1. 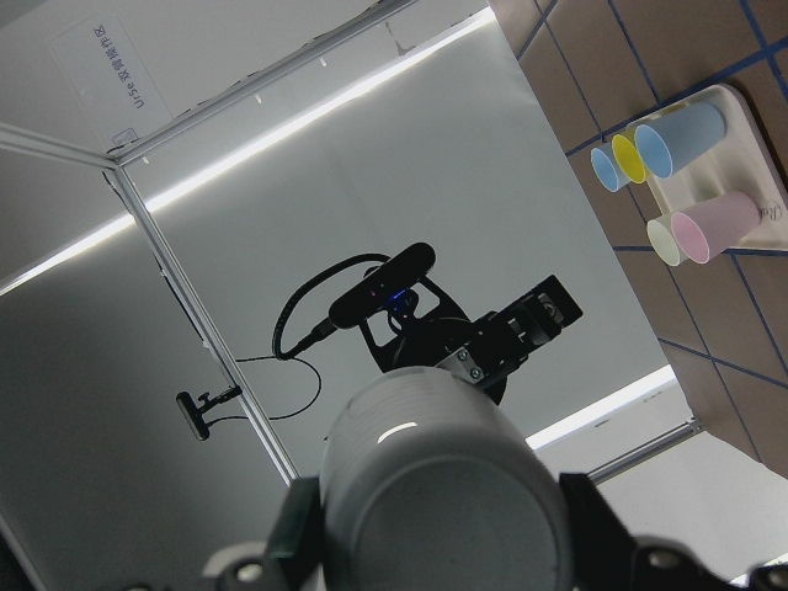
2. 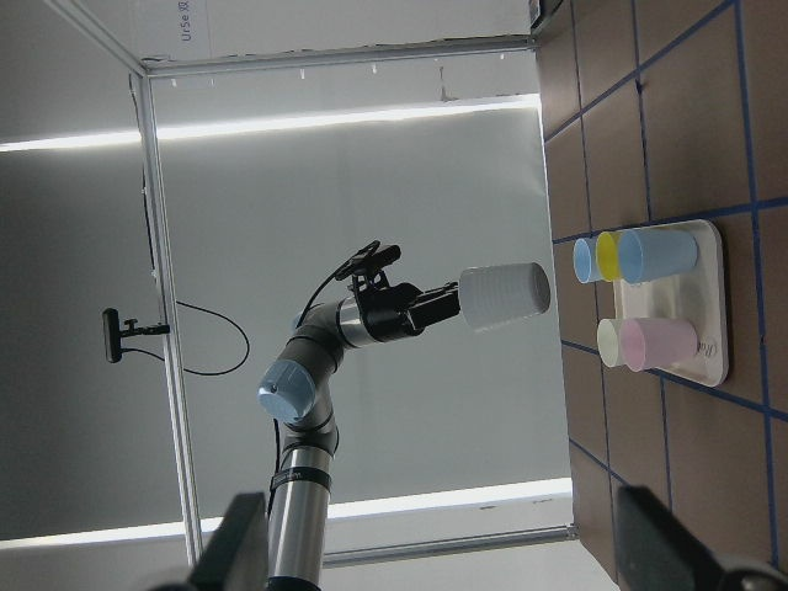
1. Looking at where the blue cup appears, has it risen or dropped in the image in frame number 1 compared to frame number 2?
risen
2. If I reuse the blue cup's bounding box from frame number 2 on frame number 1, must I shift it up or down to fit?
up
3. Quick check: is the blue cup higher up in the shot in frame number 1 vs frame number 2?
yes
